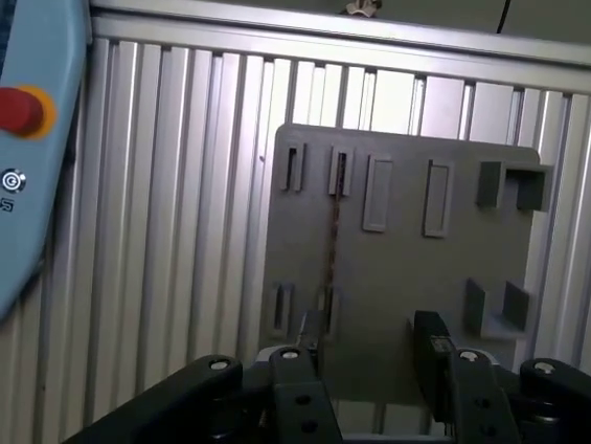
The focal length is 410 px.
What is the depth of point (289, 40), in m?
0.318
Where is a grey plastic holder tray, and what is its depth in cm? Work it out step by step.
Pixel: (435, 214)
Endpoints: (389, 401), (415, 137)
Span in pixels = √((415 - 389)² + (401 - 137)²) = 265 px
Actual span ≈ 21.3 cm
Distance = focal length · actual span / span in pixels = 410 · 21.3 / 265 = 33.0 cm
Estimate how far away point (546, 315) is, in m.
0.338
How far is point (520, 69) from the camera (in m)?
0.324
